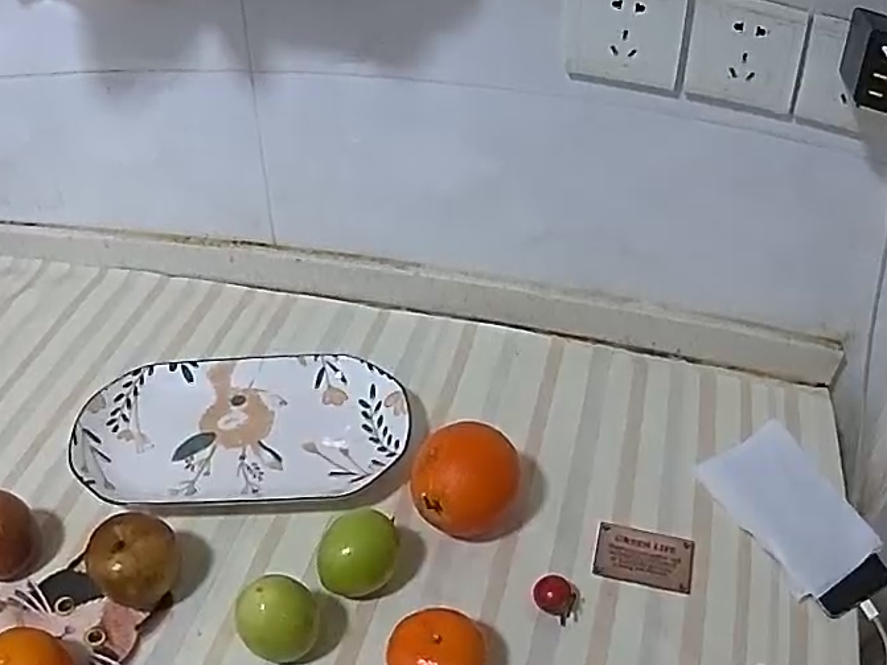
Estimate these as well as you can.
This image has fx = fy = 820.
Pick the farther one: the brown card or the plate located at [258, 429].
the plate

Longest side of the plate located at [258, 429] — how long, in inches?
11.1 inches

